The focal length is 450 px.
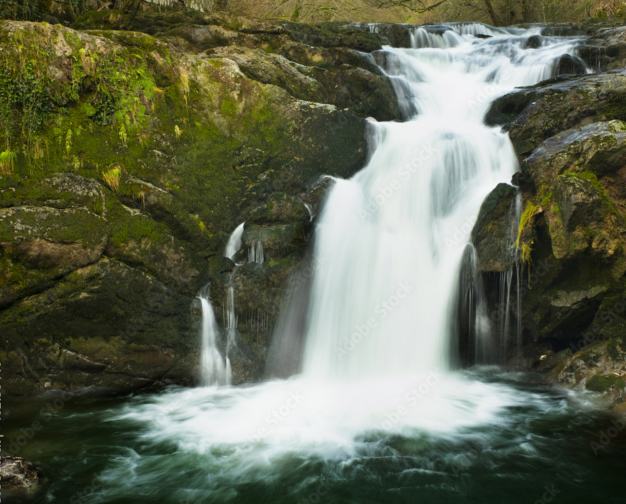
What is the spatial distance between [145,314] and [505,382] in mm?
5174

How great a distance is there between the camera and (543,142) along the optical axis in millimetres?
6959

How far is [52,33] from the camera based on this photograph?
6.56 metres

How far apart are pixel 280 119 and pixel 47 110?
3549 millimetres

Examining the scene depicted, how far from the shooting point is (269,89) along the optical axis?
7.99 m

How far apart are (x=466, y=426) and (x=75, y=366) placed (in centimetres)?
503

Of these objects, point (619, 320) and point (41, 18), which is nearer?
point (619, 320)

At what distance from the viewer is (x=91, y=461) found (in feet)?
15.0

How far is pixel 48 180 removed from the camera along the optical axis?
6173 mm

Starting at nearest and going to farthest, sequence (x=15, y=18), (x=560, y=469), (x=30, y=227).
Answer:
(x=560, y=469)
(x=30, y=227)
(x=15, y=18)

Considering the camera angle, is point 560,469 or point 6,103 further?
point 6,103

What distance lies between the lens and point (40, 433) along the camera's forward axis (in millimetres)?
5007

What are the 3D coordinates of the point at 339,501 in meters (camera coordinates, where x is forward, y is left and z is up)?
(3.91, -0.23, -2.17)

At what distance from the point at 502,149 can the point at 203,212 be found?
5.43 meters

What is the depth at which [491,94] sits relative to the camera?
10651 millimetres

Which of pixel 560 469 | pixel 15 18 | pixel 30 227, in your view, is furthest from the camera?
pixel 15 18

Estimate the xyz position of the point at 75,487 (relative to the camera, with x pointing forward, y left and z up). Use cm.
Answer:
(410, 214, -212)

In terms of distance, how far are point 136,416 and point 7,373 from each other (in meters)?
1.79

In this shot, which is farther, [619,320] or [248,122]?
[248,122]

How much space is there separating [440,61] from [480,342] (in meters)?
8.72

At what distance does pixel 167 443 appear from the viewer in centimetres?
498

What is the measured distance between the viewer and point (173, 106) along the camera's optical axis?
7370 mm

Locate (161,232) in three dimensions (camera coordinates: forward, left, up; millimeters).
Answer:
(6517, 2191, 281)
